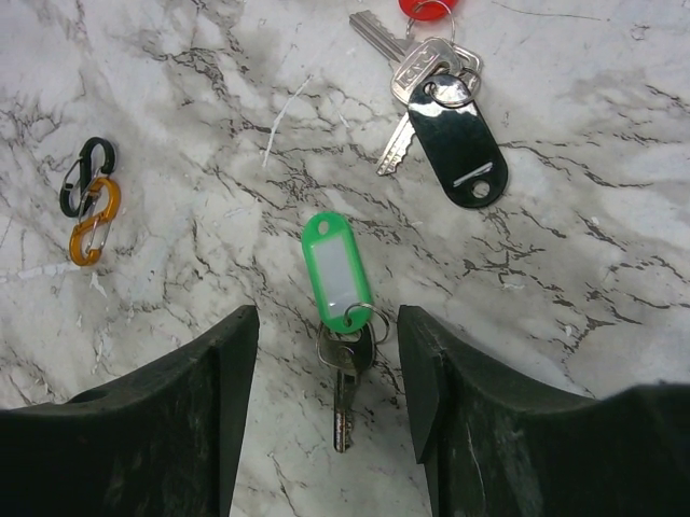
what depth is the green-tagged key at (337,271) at That's 16.7cm.
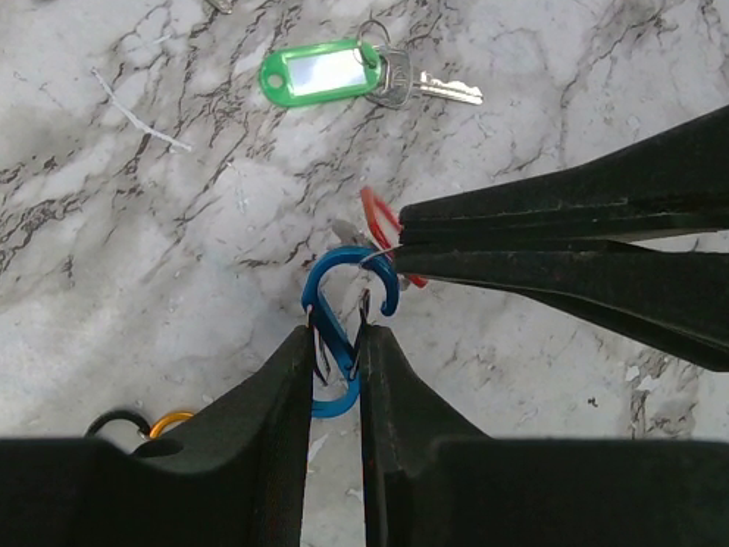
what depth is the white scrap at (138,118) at That's 20.7cm.
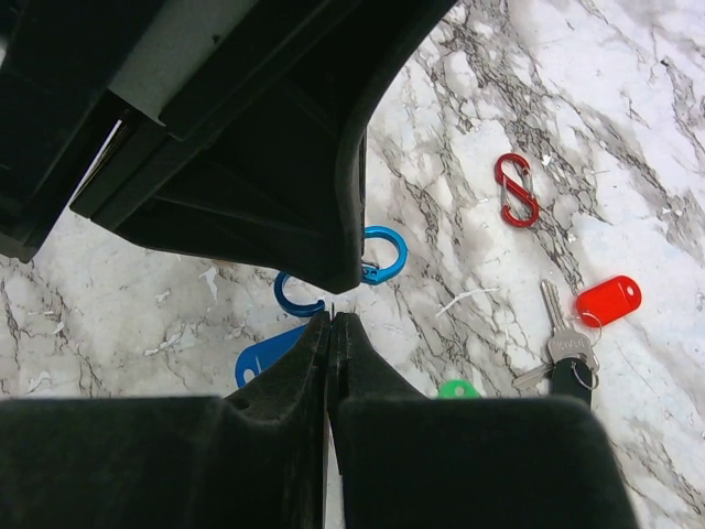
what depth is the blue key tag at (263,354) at That's 16.4cm.
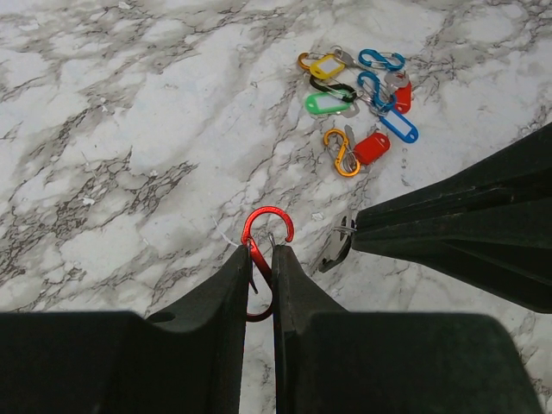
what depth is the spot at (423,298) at That's 30.1cm.
